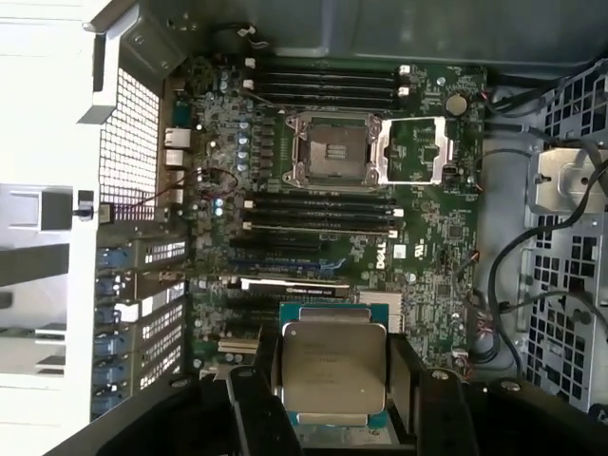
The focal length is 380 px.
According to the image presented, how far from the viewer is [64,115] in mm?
401

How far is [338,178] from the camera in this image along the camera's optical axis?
0.372 m

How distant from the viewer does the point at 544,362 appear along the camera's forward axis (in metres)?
0.352

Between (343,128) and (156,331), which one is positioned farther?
(343,128)

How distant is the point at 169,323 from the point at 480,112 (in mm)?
361

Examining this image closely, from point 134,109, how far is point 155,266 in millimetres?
126

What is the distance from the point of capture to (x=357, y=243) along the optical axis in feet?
1.233

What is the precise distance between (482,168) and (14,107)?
1.651ft

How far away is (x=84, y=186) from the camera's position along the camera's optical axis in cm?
22.8

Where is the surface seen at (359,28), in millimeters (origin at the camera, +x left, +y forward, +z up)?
(-46, 316, 172)

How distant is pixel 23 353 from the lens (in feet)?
1.326

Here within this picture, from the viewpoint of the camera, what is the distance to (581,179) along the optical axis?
0.940 feet

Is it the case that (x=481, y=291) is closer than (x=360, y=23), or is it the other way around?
(x=360, y=23)

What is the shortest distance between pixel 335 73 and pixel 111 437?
0.359 m

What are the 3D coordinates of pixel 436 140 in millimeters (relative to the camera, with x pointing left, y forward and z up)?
(-119, 340, 84)

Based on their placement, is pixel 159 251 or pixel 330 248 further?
pixel 330 248

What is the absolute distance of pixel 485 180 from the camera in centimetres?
38.5
